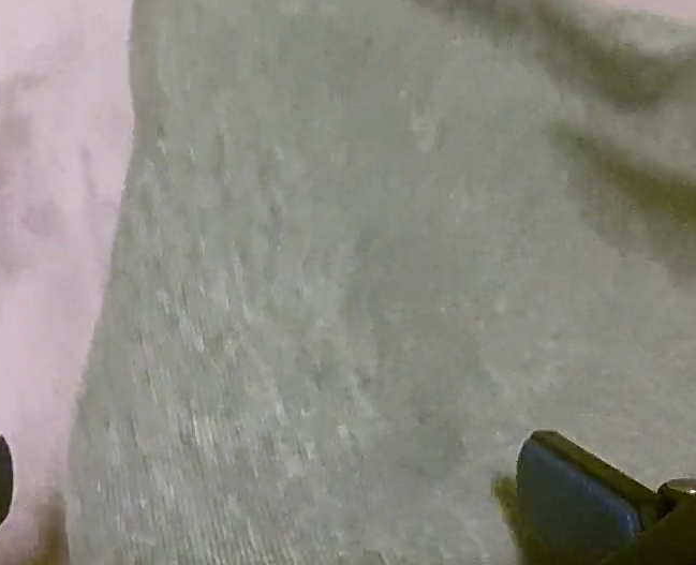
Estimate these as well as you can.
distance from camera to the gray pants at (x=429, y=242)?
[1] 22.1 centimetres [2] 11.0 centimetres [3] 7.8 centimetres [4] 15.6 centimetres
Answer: [1] 22.1 centimetres
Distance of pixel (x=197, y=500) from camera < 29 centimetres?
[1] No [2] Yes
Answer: [2] Yes
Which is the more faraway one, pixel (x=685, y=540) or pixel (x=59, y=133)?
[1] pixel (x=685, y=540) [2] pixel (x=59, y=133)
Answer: [2] pixel (x=59, y=133)
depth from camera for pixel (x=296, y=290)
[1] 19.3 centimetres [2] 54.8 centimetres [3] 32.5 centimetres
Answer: [1] 19.3 centimetres
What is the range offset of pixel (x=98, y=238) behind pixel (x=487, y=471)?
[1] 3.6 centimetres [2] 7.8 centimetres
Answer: [2] 7.8 centimetres
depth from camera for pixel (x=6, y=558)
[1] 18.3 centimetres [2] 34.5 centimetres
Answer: [1] 18.3 centimetres
